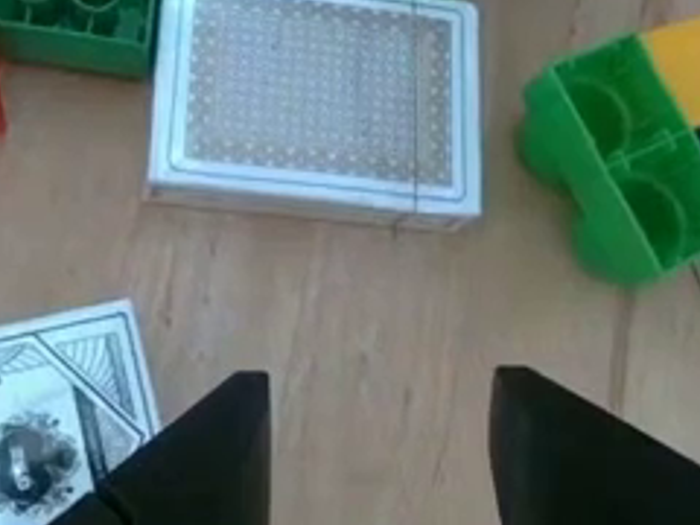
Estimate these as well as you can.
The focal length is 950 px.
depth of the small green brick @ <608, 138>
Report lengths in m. approximately 0.257 m
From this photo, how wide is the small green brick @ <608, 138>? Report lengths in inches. approximately 1.4 in
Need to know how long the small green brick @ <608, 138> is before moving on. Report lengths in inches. approximately 2.4 in
